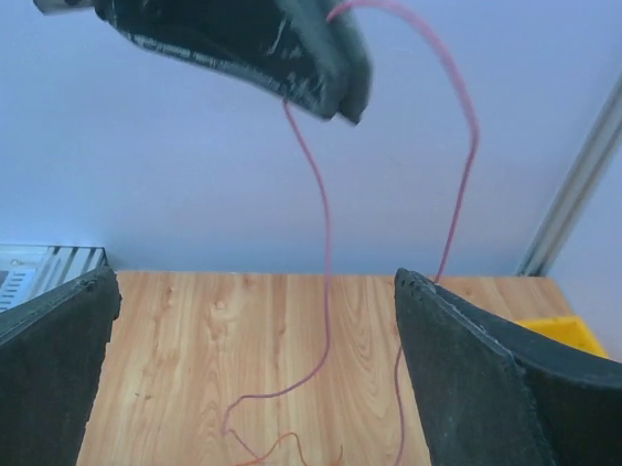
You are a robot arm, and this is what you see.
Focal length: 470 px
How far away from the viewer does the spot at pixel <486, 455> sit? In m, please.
0.088 m.
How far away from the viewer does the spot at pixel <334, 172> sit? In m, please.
0.696 m.
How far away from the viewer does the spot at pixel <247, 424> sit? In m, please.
0.569 m.
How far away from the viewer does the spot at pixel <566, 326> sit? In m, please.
0.639 m.
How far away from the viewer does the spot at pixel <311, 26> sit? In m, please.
0.102 m.
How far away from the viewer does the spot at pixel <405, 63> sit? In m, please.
0.595 m.
